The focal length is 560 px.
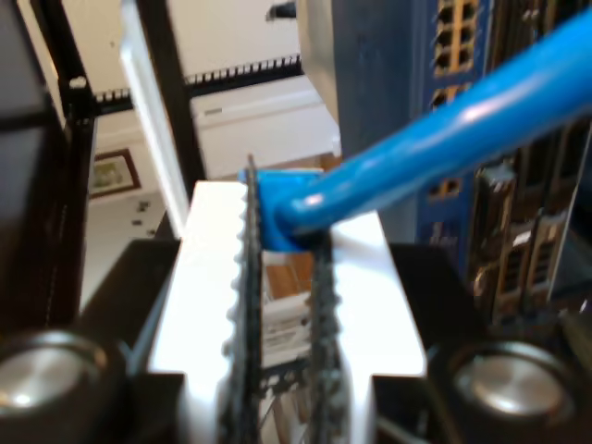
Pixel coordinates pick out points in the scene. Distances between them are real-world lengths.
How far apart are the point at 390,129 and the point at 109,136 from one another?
3113 mm

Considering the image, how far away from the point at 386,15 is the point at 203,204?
1.156ft

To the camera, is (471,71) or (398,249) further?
(471,71)

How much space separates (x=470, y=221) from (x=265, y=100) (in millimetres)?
3252

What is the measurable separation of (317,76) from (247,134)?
2951 mm

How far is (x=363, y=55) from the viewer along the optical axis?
490mm

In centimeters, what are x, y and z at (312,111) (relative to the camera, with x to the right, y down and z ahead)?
(6.2, -71.5, 370.8)

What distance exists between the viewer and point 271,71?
113.1cm

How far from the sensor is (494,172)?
432mm

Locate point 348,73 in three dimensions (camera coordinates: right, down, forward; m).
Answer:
(0.044, -0.143, 0.550)

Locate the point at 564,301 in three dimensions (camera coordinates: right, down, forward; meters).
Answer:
(0.269, 0.083, 0.583)

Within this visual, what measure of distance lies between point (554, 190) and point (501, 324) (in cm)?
16.1

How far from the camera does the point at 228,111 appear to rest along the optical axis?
11.805 feet

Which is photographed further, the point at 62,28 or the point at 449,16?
the point at 62,28

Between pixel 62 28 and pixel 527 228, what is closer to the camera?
pixel 527 228

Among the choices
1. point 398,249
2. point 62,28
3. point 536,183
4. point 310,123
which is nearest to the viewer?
point 398,249

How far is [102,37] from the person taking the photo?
2.88 meters

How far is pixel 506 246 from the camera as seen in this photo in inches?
19.47

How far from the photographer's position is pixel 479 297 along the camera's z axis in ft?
1.74

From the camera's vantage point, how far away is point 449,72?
38.1cm

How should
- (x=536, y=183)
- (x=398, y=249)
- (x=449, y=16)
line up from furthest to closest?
(x=536, y=183) > (x=449, y=16) > (x=398, y=249)

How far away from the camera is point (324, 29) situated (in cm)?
70.7

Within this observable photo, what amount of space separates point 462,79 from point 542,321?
309 mm
